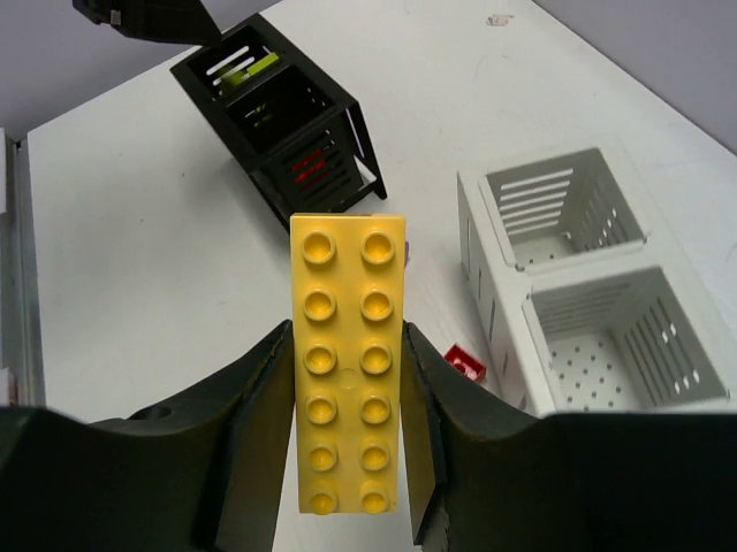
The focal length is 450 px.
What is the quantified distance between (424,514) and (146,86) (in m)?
0.75

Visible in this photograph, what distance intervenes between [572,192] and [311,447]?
283mm

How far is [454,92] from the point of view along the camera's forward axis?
523 millimetres

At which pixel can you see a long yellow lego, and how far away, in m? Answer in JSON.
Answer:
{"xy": [346, 369], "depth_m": 0.134}

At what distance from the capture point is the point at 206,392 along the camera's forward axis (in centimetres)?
8.8

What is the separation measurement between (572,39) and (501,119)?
0.468 ft

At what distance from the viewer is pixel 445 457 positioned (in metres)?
0.07

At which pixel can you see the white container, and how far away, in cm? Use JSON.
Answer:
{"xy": [495, 276], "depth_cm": 27.1}

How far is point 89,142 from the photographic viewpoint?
0.64 m

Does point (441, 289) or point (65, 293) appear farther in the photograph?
point (65, 293)

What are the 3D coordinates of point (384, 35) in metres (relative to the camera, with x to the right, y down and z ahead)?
(0.020, -0.332, 0.599)

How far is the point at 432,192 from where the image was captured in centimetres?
46.6

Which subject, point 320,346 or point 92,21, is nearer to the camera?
point 320,346

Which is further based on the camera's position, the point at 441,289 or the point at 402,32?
the point at 402,32

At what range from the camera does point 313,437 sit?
0.454ft

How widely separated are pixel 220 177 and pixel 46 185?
273 millimetres

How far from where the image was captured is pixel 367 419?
0.13 meters

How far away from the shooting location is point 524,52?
0.53m

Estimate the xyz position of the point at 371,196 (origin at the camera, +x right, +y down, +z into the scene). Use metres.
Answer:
(0.003, -0.093, 0.482)
